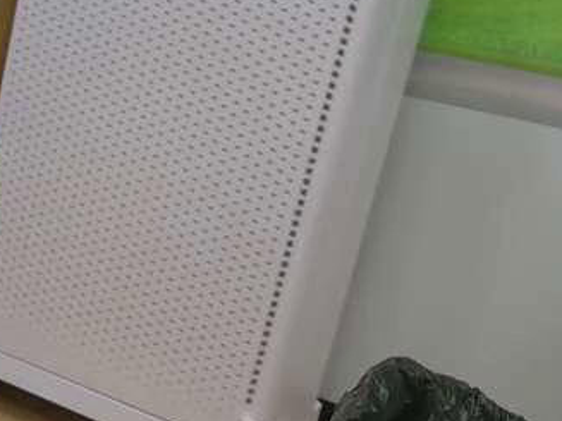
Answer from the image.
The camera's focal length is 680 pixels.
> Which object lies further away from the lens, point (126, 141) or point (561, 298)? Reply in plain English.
Farther: point (561, 298)
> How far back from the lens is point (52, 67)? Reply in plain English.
103.9 cm.
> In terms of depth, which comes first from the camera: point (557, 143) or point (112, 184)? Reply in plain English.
Point (112, 184) is closer.
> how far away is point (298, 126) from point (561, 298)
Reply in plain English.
I'd say 63.6 cm.
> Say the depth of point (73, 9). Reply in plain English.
103.0 cm, roughly.
